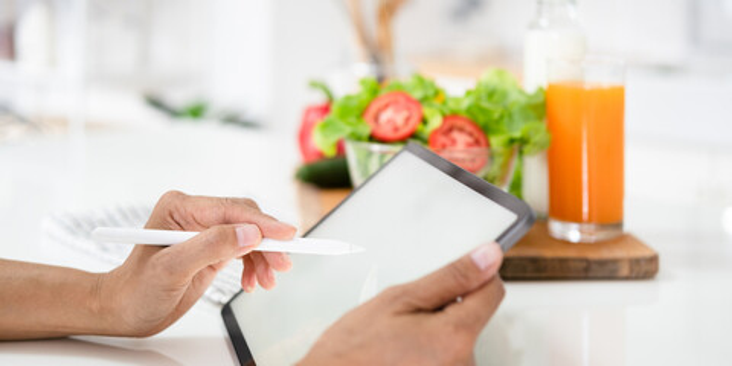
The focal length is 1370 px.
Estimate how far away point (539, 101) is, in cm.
113.0
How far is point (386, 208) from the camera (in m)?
0.892
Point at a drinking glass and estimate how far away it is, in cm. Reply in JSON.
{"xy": [586, 148], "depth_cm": 109.6}
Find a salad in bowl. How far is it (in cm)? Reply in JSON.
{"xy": [436, 127], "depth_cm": 115.7}
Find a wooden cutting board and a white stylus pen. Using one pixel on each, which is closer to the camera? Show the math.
Wooden cutting board: at (532, 247), depth ≈ 108.4 cm
White stylus pen: at (183, 237), depth ≈ 83.8 cm
Compare the depths: 83.8 < 108.4
Closer: white stylus pen
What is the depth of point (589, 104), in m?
1.089
